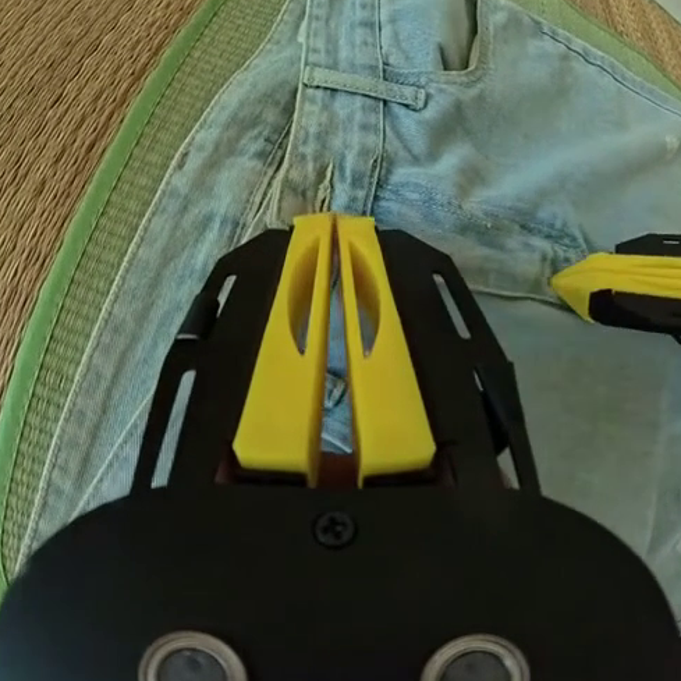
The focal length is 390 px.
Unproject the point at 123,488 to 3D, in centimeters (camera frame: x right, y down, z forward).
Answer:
(-8.7, 6.6, 14.6)

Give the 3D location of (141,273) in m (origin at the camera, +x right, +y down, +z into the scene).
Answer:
(-0.088, -0.026, 0.159)

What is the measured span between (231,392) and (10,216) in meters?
0.168

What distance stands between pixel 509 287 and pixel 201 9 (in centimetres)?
25.5

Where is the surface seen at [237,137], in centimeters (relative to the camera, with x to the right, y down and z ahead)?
(-5.2, -9.8, 17.0)

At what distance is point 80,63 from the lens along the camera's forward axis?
0.512 feet

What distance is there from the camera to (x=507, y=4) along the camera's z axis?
0.690ft

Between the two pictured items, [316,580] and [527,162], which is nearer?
[316,580]

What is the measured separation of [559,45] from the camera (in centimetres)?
24.0

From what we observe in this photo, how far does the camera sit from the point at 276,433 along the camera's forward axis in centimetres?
7.1

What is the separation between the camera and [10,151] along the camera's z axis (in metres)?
0.144

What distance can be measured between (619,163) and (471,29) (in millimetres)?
165

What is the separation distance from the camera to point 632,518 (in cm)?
20.9

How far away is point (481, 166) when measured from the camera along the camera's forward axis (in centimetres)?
19.7

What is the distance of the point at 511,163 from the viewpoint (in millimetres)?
206

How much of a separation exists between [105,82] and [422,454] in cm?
23.3

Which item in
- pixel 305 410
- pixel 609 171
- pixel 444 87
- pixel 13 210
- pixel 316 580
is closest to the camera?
pixel 316 580

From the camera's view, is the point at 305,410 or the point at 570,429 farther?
the point at 570,429

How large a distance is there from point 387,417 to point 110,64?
0.234 m

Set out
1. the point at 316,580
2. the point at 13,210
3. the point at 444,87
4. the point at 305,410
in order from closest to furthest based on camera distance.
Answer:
1. the point at 316,580
2. the point at 305,410
3. the point at 13,210
4. the point at 444,87

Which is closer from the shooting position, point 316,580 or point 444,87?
point 316,580

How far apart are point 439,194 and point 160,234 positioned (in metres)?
0.137

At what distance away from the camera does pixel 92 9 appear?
0.520 ft
